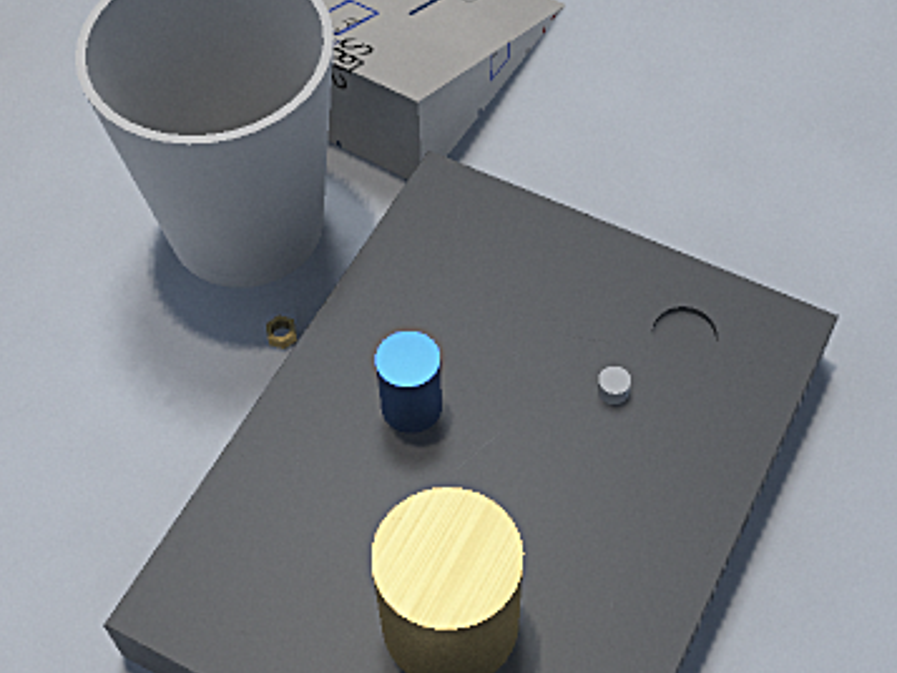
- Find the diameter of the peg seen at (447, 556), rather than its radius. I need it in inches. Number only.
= 1.5
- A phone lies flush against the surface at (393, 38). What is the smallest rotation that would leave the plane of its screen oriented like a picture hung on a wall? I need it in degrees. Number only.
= 66
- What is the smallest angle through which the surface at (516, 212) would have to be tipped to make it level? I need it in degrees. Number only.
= 0
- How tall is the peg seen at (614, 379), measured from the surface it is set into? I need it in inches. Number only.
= 0.3
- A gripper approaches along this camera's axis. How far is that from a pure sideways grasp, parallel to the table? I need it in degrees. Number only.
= 58
